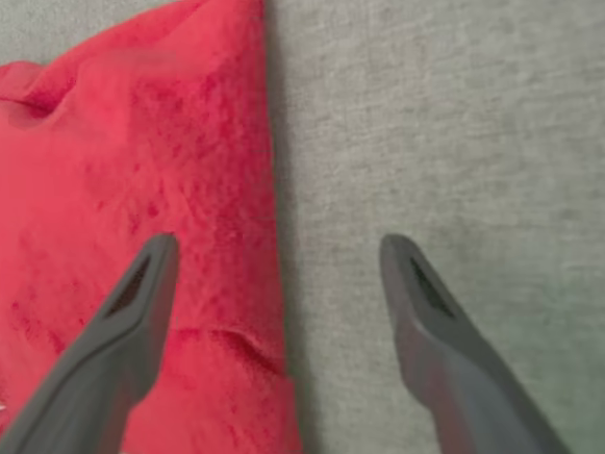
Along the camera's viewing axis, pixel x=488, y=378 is 7 centimetres out.
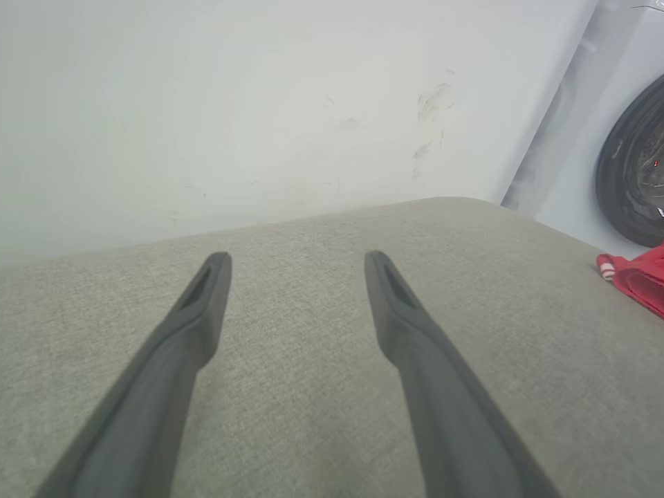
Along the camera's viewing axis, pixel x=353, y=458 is 14 centimetres out.
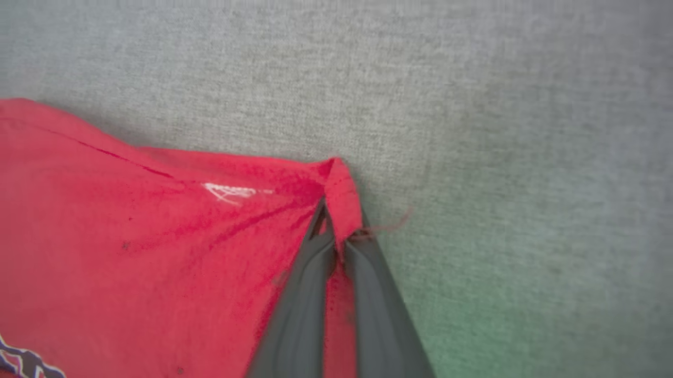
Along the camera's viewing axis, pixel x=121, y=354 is 11 centimetres out.
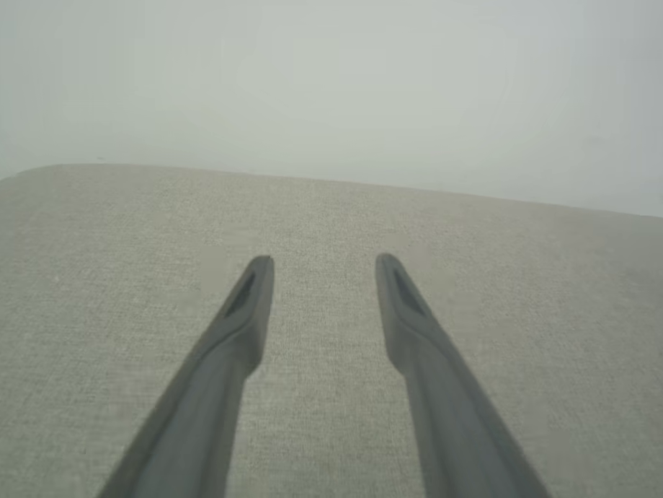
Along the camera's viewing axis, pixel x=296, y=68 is 57 centimetres out.
